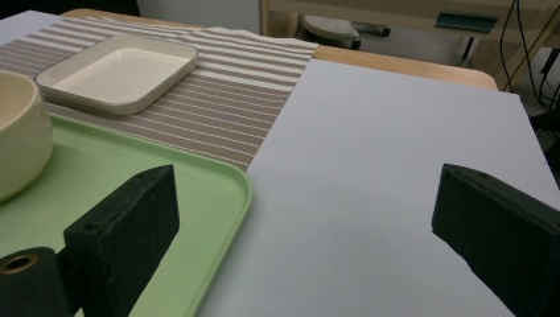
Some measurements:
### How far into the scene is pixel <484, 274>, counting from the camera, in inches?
3.0 in

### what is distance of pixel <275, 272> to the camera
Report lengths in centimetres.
19.1 cm

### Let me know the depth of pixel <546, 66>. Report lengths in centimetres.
125.0 cm

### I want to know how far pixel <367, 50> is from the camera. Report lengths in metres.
1.751 m

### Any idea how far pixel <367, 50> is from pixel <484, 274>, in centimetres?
187.3 cm

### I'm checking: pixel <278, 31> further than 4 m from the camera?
No

